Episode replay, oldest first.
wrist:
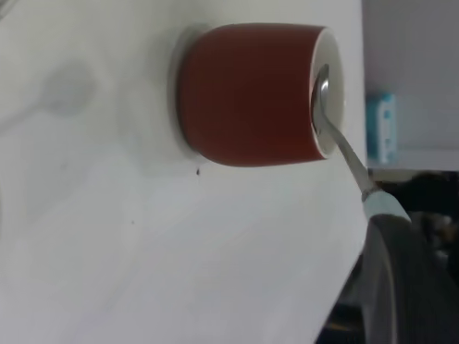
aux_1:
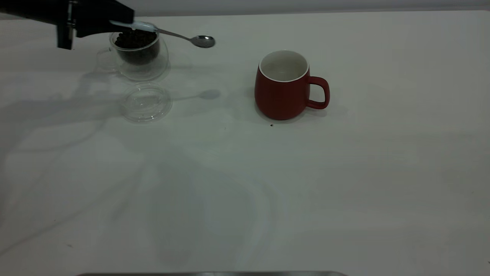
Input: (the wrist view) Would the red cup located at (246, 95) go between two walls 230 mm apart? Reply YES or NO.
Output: YES
